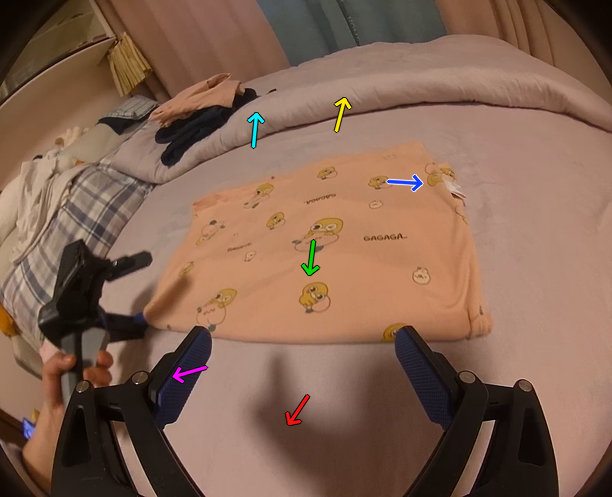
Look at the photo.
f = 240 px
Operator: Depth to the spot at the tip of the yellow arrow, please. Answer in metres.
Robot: Approximately 0.302 meters.
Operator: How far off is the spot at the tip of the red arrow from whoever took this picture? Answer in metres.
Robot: Approximately 0.107 meters.
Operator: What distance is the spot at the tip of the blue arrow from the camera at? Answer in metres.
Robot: Approximately 0.172 meters.
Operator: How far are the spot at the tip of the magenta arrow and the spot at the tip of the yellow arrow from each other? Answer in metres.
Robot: Approximately 0.394 meters.
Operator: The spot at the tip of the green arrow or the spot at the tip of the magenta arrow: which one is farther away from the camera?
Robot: The spot at the tip of the green arrow.
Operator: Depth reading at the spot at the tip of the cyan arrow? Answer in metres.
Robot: Approximately 0.356 meters.
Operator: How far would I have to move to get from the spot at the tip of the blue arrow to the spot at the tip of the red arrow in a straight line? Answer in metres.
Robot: Approximately 0.201 meters.
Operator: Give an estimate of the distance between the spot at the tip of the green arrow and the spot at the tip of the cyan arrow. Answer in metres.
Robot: Approximately 0.353 meters.
